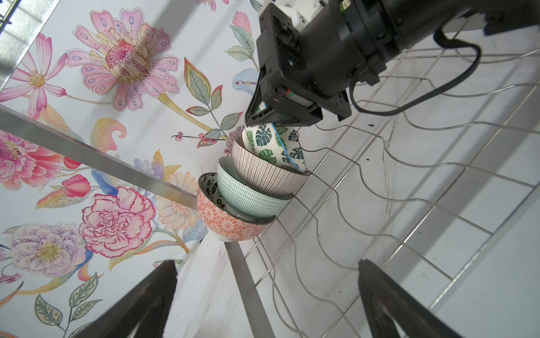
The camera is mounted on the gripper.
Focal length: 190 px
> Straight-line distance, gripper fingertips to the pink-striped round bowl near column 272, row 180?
I'd put it at 0.129 m.
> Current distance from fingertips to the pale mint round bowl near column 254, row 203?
I estimate 0.127 m.
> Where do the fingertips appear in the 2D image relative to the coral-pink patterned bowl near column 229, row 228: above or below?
The fingertips appear below the coral-pink patterned bowl near column 229, row 228 in the 2D image.
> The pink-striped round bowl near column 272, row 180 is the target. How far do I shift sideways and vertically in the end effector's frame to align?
The in-plane displacement from the gripper axis to the pink-striped round bowl near column 272, row 180 amounts to 0.009 m to the right and 0.025 m down.
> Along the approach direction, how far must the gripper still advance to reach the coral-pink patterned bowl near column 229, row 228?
Something like 0.106 m.
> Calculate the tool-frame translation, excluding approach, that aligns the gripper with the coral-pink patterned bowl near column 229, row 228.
Go 0.042 m to the left and 0.073 m down.
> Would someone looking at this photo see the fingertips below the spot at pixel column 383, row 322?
No.
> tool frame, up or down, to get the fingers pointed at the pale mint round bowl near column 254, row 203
For pointing at the pale mint round bowl near column 254, row 203, the required vertical shift in the gripper's frame is down.
